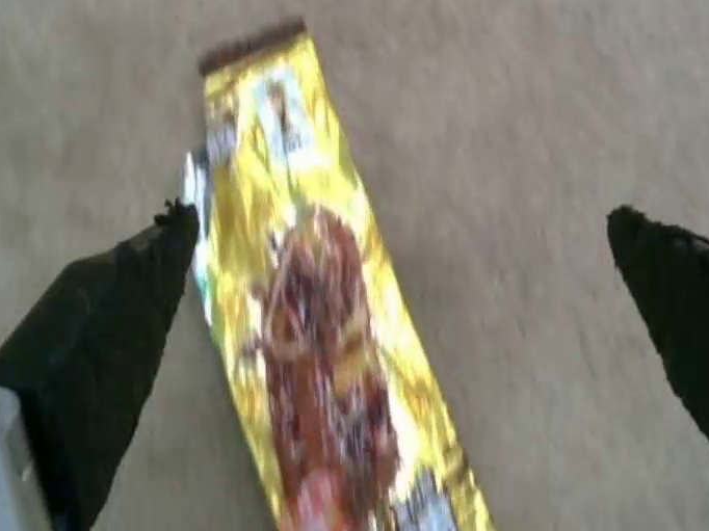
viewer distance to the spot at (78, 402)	3.1 inches.
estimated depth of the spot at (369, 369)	7.3 inches.
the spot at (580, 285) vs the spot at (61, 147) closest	The spot at (61, 147).
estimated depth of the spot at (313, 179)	7.9 inches.
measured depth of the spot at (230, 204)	7.6 inches.
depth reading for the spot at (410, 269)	8.6 inches.
